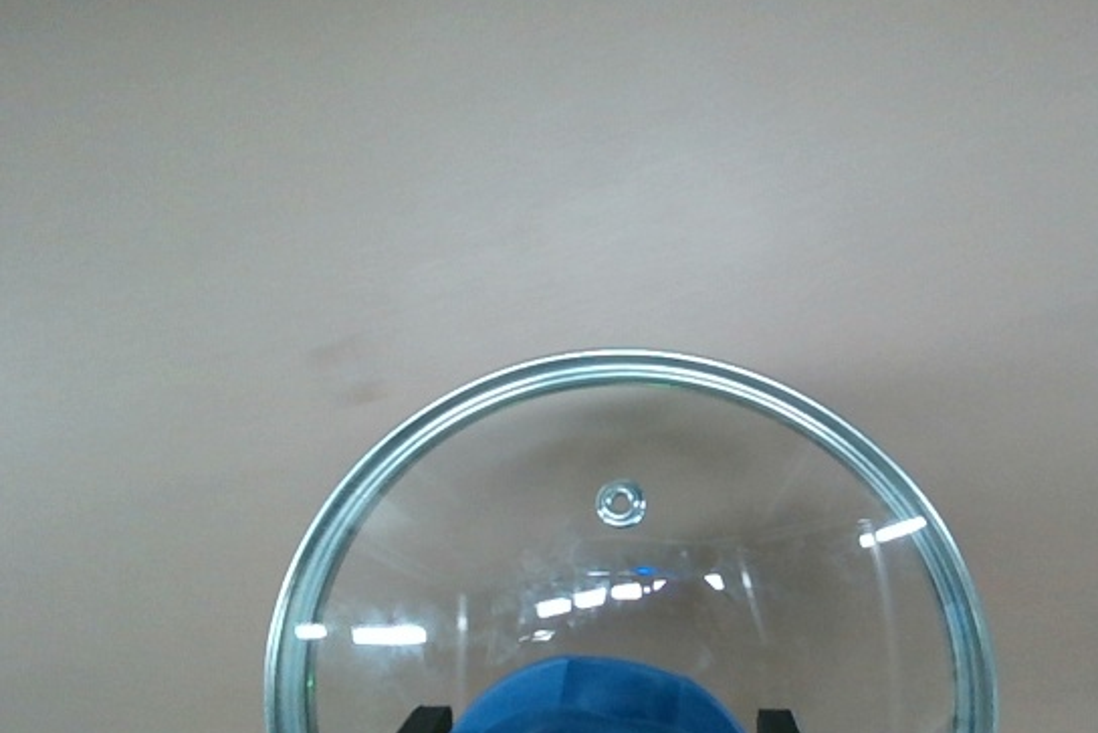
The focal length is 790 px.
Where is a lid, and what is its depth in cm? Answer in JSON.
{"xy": [671, 513], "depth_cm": 33.5}
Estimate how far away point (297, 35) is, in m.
0.312
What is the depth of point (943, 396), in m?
0.339
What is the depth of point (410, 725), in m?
0.146
